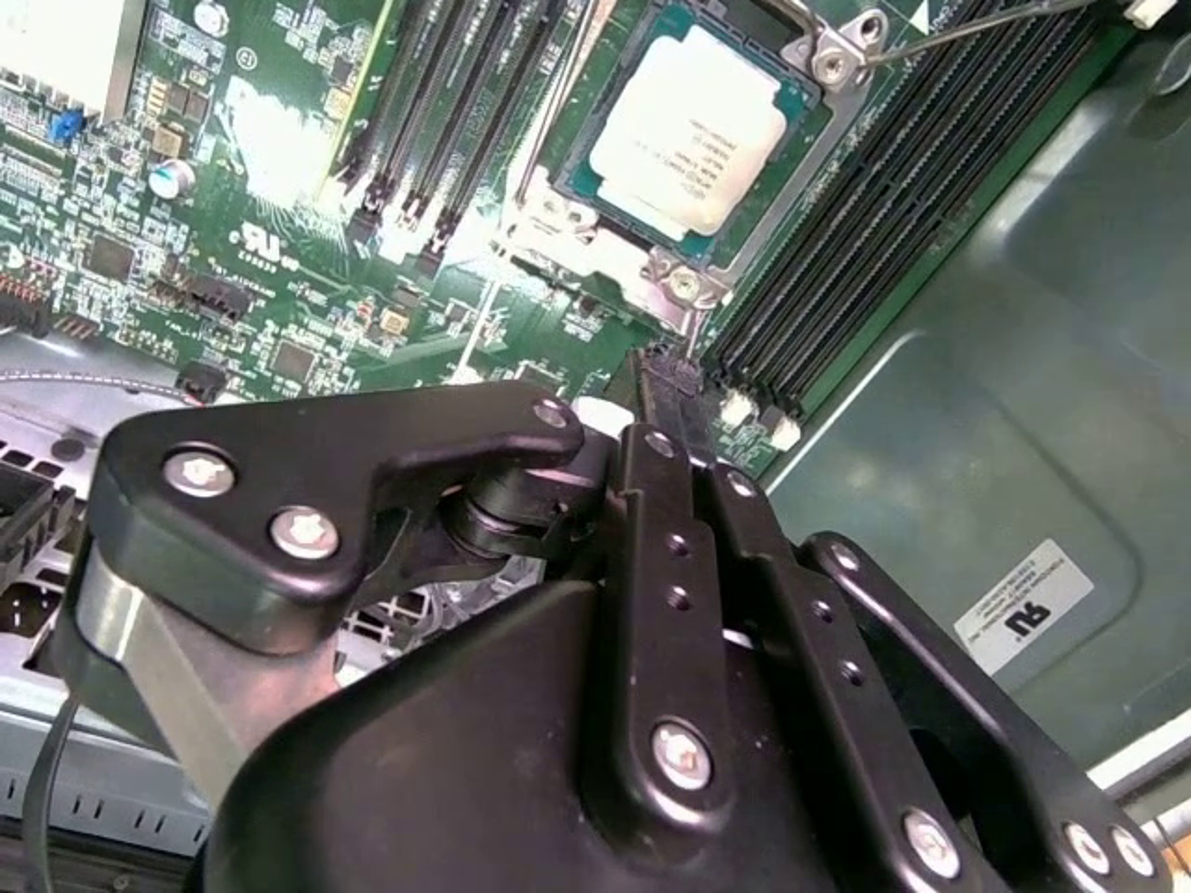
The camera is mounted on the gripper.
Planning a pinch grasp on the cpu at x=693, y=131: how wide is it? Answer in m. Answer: 0.043
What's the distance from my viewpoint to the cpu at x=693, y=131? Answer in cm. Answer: 19.6
